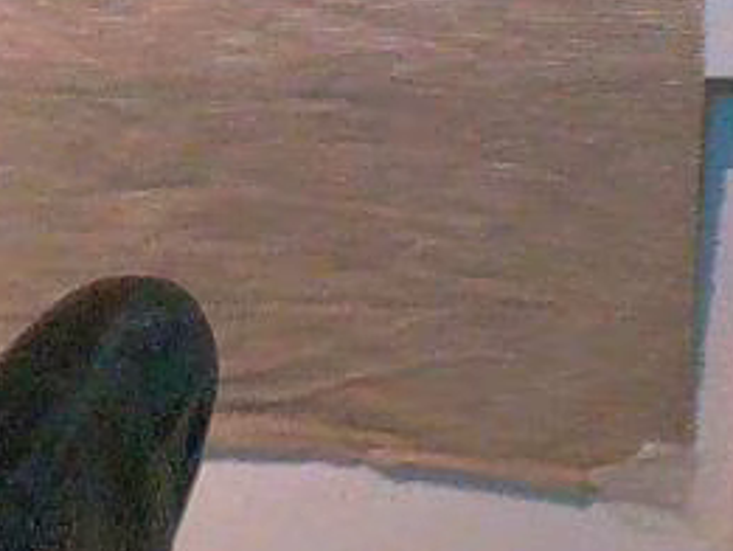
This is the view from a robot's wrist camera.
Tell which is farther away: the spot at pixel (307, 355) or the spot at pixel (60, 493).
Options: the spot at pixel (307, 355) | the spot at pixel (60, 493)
the spot at pixel (307, 355)
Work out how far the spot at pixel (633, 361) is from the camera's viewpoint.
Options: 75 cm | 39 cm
39 cm
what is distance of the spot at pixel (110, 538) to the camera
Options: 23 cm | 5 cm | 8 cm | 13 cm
8 cm
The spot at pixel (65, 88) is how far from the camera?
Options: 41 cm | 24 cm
41 cm
